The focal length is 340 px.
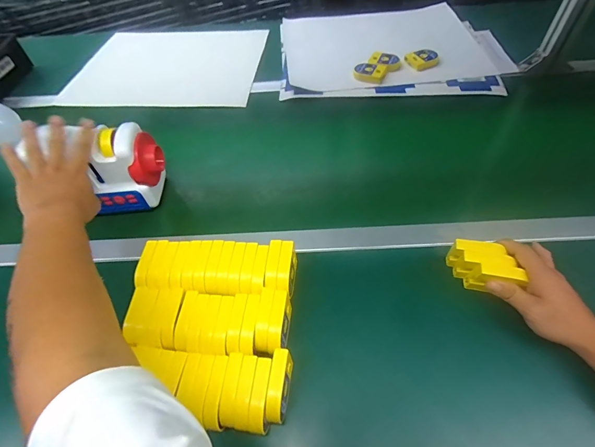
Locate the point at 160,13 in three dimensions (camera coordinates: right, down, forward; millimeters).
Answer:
(-452, -693, 1111)

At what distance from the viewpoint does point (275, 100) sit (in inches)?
29.61

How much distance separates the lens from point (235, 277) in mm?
450

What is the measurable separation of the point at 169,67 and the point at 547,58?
36.69 inches

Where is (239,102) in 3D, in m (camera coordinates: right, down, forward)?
(-0.131, -0.272, 0.755)

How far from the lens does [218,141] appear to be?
0.74 metres

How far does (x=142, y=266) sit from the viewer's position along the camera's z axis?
465 millimetres

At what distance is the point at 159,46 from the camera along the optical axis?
99.9 cm

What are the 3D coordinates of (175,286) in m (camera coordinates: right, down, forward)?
(-0.161, 0.083, 0.445)

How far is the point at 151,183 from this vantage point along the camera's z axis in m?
0.55

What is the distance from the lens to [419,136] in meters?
0.75

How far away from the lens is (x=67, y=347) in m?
0.25

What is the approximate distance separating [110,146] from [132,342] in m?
0.29

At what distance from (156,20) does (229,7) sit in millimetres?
262

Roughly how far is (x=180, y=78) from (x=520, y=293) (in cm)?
89.1

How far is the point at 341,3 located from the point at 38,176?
1032 mm

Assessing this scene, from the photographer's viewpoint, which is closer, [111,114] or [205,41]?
[111,114]

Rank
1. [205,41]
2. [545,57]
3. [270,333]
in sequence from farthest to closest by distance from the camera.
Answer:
[205,41], [545,57], [270,333]

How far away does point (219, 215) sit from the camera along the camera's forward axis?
0.77 metres

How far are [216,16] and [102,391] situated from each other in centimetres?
119.5

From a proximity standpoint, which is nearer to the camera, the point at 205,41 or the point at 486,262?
the point at 486,262

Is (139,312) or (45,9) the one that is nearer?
(139,312)

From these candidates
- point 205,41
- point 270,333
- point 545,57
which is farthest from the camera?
point 205,41
